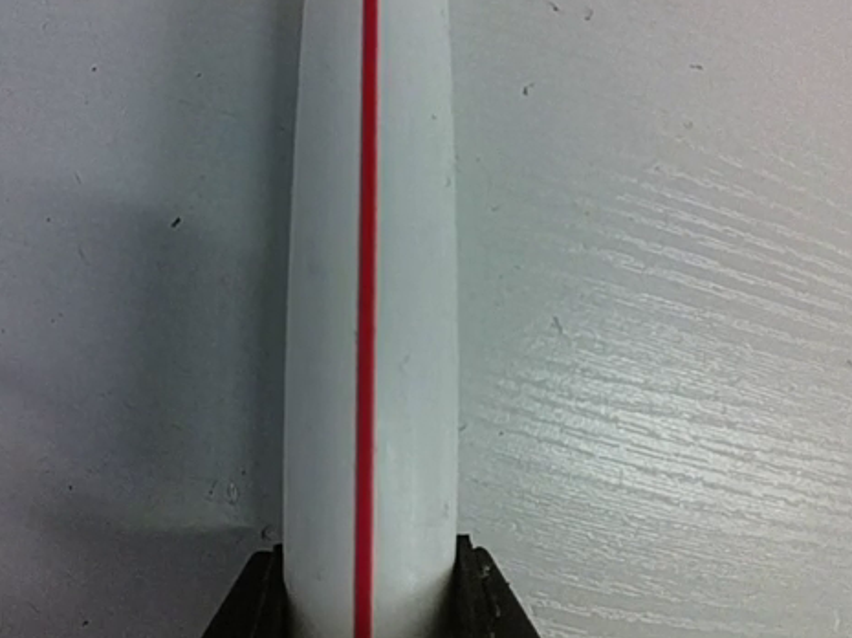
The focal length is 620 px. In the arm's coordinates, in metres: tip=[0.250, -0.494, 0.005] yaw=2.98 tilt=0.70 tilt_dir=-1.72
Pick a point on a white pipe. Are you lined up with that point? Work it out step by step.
White pipe: pixel (415, 532)
Going straight down, the gripper lands at: (378, 564)
Offset right in the image ≈ 0.006 m
Offset up in the image ≈ 0.008 m
Image right, in the arm's axes = (cos(yaw), sin(yaw)) = (cos(2.98), sin(2.98)) = (-0.987, 0.161)
Image up, in the arm's axes = (-sin(yaw), cos(yaw)) = (-0.161, -0.987)
Move = offset right × image right + offset up × image up = 0.006 × (-0.987, 0.161) + 0.008 × (-0.161, -0.987) = (-0.007, -0.007) m
Goal = tip + move = (0.250, -0.494) + (-0.007, -0.007) = (0.243, -0.501) m
Distance to move = √((-0.007)² + (-0.007)²) = 0.010 m
Lined up (within 0.02 m)? 0.010 < 0.02, so yes
